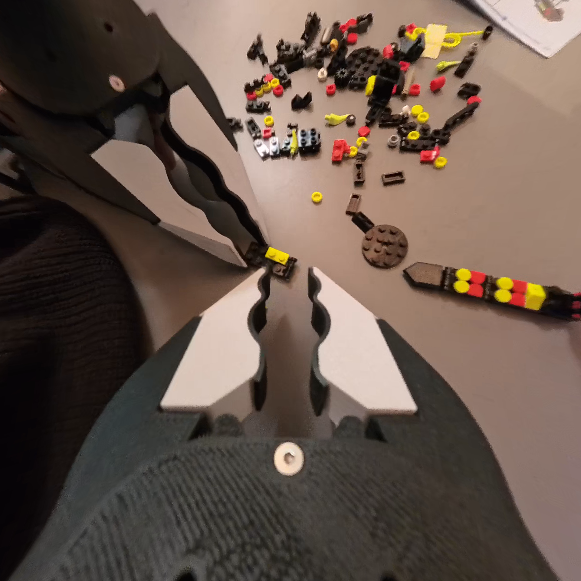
Is point (350,374) less than 200 millimetres away from where the picture was taken? -> yes
distance from camera to point (280,186)? -> approx. 199 millimetres
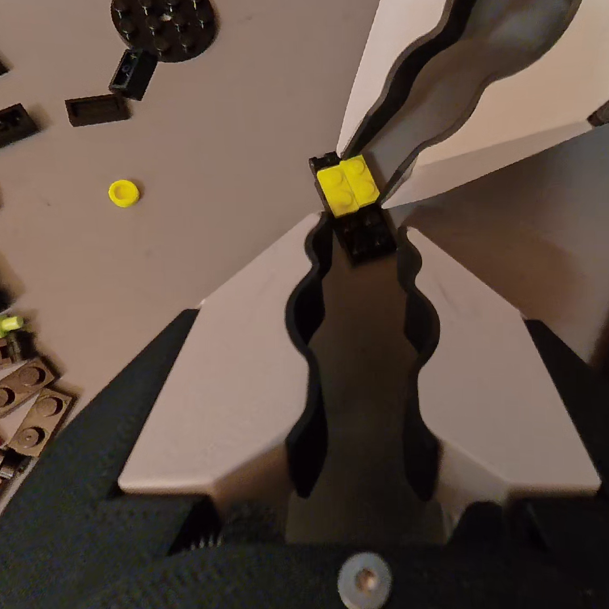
Is point (457,162) less than 200 millimetres away from where the picture was taken? -> yes
distance from camera to point (525,448)? -> approx. 66 millimetres
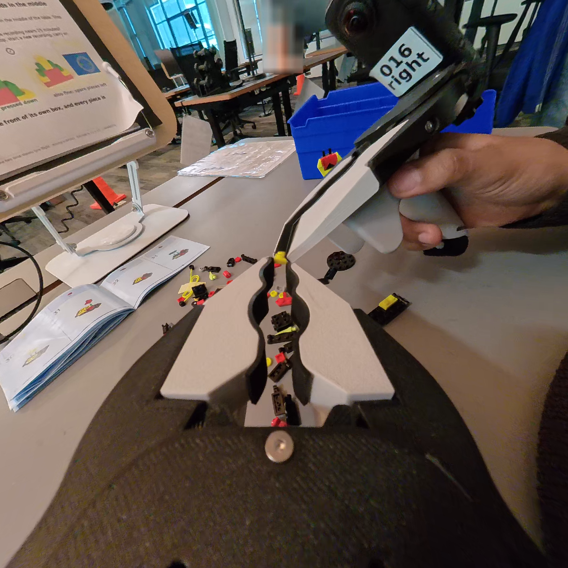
Is point (513,140) less than 270 millimetres away from where the picture was taken? -> yes
distance from camera to point (449,264)? -> approx. 249 millimetres
